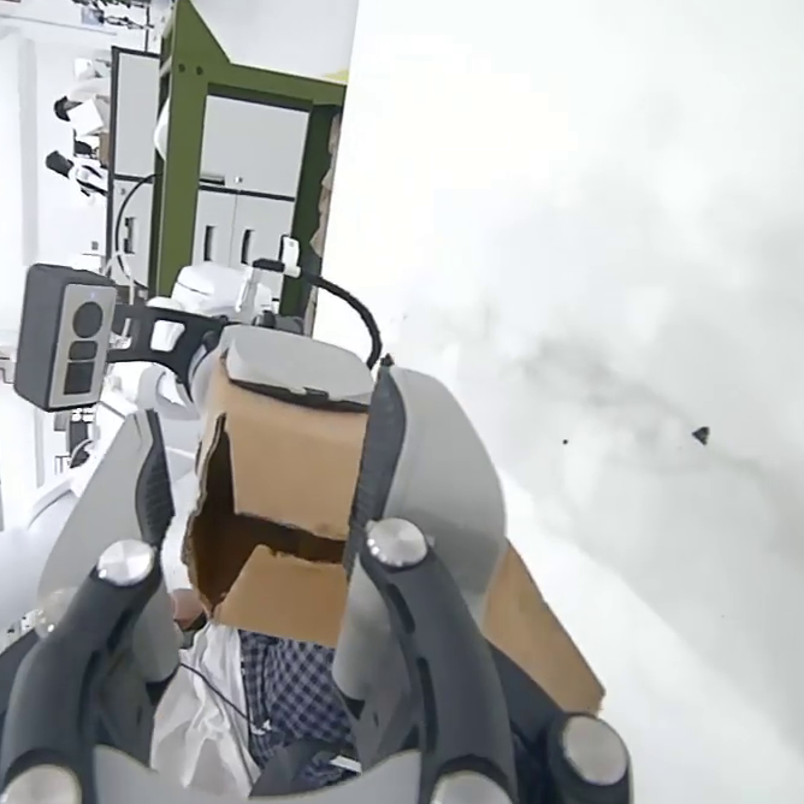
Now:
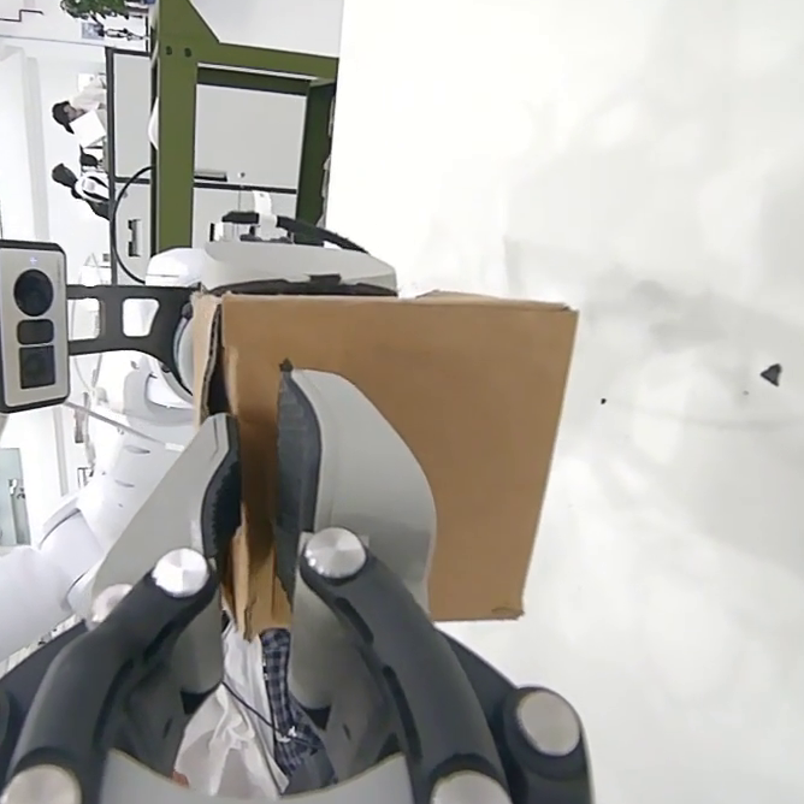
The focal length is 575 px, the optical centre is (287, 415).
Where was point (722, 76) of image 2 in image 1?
[681, 177]
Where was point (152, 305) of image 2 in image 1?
[178, 327]
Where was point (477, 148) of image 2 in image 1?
[470, 201]
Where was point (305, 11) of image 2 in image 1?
[311, 28]
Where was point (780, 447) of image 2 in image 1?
[707, 493]
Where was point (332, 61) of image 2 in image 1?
[339, 88]
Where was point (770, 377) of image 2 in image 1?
[700, 437]
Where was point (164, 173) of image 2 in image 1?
[169, 184]
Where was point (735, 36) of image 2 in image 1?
[695, 145]
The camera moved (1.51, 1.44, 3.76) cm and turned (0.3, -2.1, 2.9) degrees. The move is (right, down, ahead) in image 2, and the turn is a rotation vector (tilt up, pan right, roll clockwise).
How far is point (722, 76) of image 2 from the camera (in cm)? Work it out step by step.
In image 1: (681, 177)
Lens distortion: too large to triangulate
Estimated depth: about 20.6 cm
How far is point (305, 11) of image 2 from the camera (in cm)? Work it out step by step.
In image 1: (311, 28)
Lens distortion: too large to triangulate
Estimated depth: about 230.6 cm
